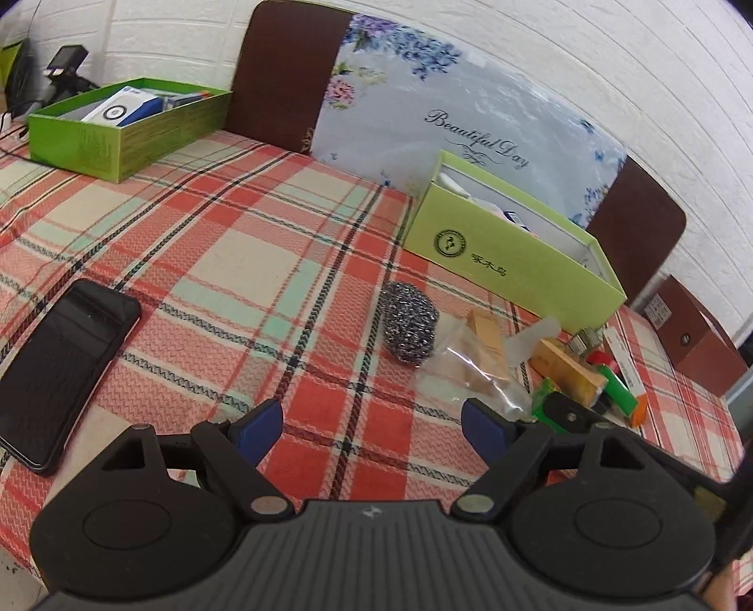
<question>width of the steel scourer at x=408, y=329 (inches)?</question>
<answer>about 1.6 inches</answer>
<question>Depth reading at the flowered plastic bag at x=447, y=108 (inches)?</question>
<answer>about 17.3 inches</answer>
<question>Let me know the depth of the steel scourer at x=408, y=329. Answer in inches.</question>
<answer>about 10.1 inches</answer>
